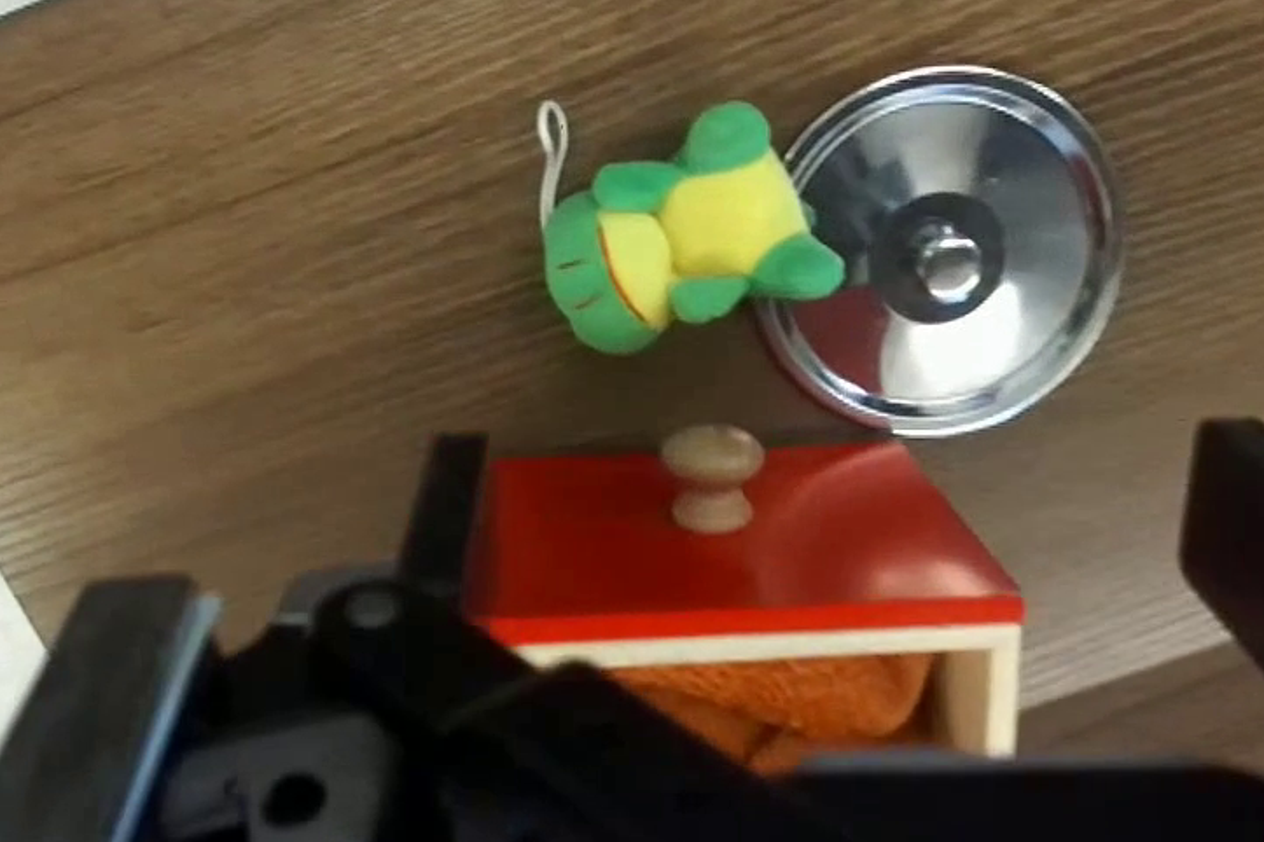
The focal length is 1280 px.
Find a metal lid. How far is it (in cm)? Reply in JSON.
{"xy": [951, 177], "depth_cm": 31.9}
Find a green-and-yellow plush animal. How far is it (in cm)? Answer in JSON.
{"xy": [679, 238], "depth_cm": 29.5}
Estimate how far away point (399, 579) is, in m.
0.121
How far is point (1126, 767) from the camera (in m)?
0.096
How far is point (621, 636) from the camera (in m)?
0.236
